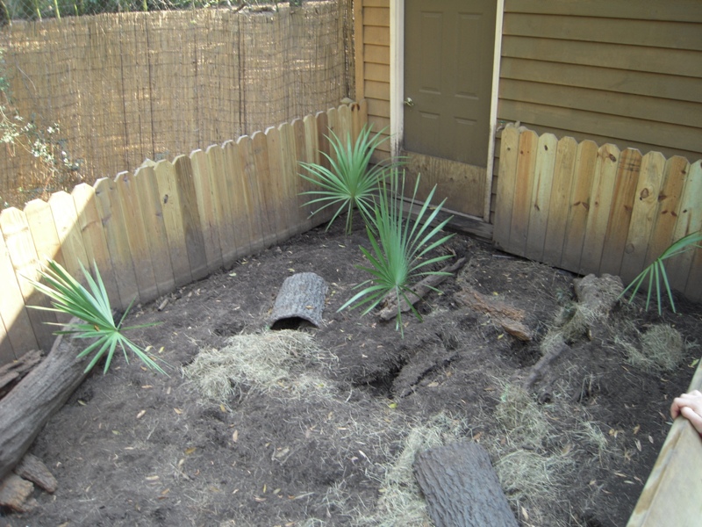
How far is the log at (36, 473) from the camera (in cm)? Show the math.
Edges: (20, 461), (58, 484)
True span ≈ 21.6 cm
Apparent span = √((58 - 20)² + (484 - 461)²) = 44 px
Focal length ≈ 570 px
Depth = focal length × true span / apparent span = 570 × 21.6 / 44 = 279.8 cm
